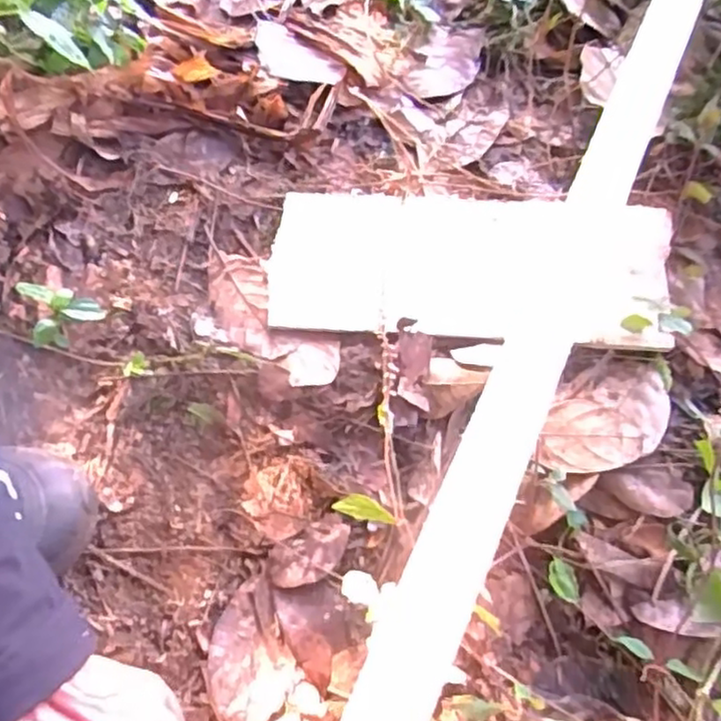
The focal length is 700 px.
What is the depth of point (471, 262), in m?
0.544
